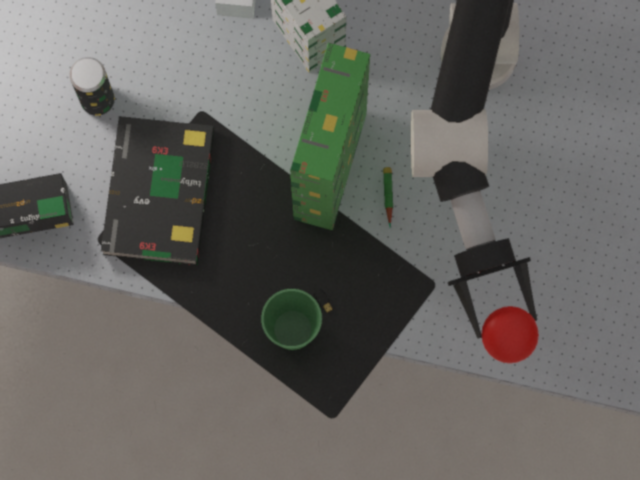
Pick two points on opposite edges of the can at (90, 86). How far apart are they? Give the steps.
True size ≈ 5.1 cm
Edge pixels: (75, 92), (108, 80)
Size in the image = √((108 - 75)² + (92 - 80)²) = 35 px
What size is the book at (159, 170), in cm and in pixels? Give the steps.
True size ≈ 21.1 cm
Edge pixels: (149, 259), (166, 121)
Size in the image = √((166 - 149)² + (259 - 121)²) = 139 px
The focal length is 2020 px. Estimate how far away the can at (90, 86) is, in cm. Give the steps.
Depth = focal length × true size / size in the image = 2020 × 5.1 / 35 = 294.3 cm
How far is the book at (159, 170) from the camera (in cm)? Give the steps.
Depth = focal length × true size / size in the image = 2020 × 21.1 / 139 = 306.6 cm
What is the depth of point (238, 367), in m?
3.653
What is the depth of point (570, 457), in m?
3.615
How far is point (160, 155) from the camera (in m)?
3.012
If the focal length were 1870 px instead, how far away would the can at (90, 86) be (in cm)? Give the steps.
Depth = focal length × true size / size in the image = 1870 × 5.1 / 35 = 272.5 cm
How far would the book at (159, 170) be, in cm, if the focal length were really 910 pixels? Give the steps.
Depth = focal length × true size / size in the image = 910 × 21.1 / 139 = 138.1 cm
